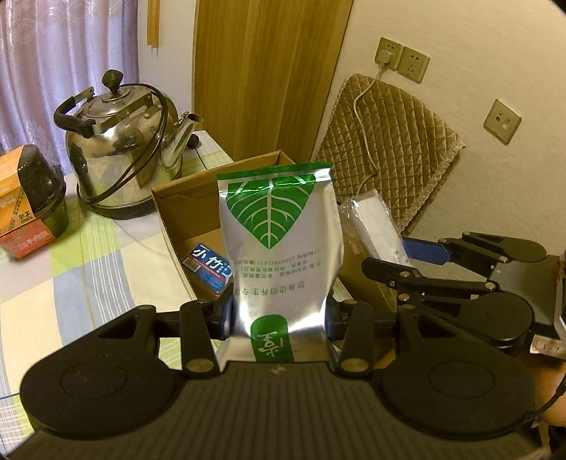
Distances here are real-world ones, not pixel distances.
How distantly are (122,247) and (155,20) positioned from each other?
29.67 inches

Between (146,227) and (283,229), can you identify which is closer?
(283,229)

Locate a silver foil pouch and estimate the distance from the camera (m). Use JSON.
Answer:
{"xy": [279, 226], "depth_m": 0.110}

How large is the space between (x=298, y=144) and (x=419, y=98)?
0.48 metres

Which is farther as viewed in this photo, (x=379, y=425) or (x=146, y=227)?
(x=146, y=227)

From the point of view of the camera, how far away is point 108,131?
318 millimetres

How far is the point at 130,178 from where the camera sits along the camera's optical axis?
35.5 centimetres

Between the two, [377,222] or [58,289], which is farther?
[58,289]

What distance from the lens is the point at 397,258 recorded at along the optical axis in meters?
0.20

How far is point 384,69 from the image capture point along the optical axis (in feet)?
2.09

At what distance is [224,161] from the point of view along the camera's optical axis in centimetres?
57.5

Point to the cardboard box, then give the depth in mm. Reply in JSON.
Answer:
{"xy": [169, 208], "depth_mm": 351}

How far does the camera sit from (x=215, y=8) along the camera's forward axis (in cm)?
42.4

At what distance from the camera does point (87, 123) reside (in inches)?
10.15

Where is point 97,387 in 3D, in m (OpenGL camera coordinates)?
(-0.043, -0.038, -0.043)

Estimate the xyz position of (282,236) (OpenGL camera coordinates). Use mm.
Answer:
(2, -4, -111)

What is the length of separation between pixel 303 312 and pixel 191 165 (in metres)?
0.51

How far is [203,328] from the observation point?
0.260ft

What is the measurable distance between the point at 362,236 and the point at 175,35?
2.338 feet

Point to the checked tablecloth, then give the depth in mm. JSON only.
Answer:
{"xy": [70, 269], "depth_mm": 341}
